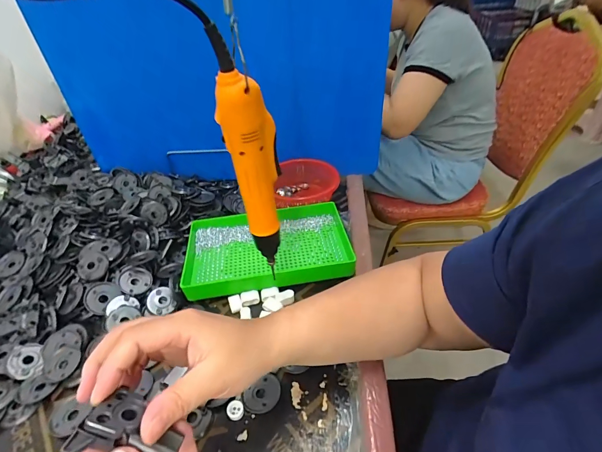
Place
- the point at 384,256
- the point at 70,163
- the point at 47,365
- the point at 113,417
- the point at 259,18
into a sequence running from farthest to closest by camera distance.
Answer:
the point at 384,256 > the point at 70,163 > the point at 47,365 > the point at 259,18 > the point at 113,417

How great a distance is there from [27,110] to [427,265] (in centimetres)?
120.0

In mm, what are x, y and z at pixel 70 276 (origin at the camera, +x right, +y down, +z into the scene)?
(-330, 72, 469)

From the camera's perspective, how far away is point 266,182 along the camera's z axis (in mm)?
317

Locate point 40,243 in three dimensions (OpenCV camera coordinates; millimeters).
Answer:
(-409, 27, 516)

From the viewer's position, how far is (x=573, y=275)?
7.77 inches

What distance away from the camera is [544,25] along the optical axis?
0.952 m

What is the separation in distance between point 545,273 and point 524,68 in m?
1.110

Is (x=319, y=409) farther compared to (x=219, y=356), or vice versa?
(x=319, y=409)

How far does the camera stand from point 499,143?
1.101 metres

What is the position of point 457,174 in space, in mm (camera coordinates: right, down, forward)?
(467, -153, 980)

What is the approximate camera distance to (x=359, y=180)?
25.75 inches

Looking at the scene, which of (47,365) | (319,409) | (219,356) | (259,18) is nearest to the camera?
(219,356)

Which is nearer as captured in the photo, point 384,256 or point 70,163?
point 70,163

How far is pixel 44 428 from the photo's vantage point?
1.150ft

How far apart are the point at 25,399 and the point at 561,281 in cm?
52.4

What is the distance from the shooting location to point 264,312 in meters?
0.439

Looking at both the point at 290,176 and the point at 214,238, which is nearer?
the point at 214,238

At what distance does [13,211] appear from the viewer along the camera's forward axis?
0.598m

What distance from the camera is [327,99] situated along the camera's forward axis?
641 mm

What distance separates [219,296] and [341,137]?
517mm

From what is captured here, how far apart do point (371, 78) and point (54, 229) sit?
0.597 metres

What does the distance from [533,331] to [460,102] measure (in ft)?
2.662
